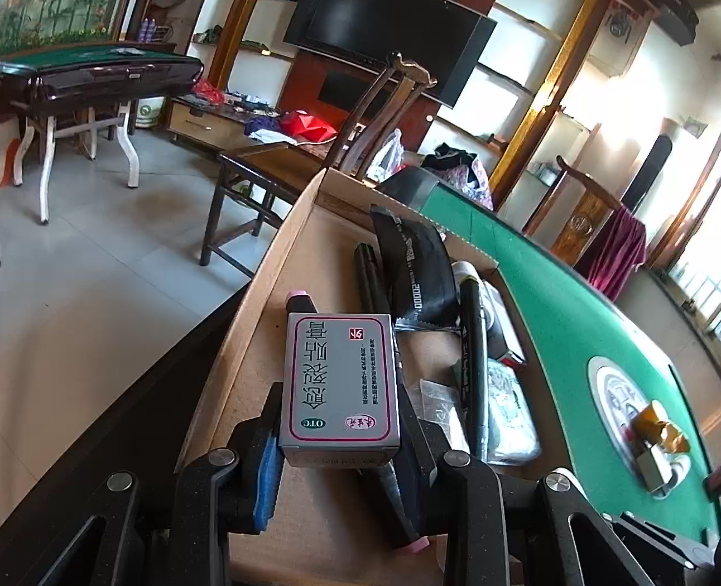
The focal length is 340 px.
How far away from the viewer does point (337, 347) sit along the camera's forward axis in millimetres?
103

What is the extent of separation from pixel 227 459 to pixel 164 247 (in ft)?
4.83

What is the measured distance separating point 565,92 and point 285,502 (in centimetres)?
237.2

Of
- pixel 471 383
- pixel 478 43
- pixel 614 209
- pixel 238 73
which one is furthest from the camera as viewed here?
pixel 238 73

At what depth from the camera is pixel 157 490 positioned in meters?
0.06

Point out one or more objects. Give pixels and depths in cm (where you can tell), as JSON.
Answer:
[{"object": "grey medicine box", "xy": [341, 389], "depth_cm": 9.5}, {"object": "shallow cardboard box", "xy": [258, 306]}]

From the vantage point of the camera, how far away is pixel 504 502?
0.215 ft

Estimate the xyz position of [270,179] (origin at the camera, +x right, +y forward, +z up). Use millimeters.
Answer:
(-279, 1021, 362)

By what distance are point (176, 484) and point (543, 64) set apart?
2.49 metres

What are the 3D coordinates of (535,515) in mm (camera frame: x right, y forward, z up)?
(42, 61, -51)

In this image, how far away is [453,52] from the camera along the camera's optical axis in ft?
5.42

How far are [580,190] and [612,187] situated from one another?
801 mm

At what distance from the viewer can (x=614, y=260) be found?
109.5 centimetres

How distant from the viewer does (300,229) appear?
258mm

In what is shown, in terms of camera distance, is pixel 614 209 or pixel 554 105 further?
pixel 554 105

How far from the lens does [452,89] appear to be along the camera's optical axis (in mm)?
1788

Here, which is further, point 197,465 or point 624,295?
point 624,295

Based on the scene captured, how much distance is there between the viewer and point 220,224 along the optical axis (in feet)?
4.95
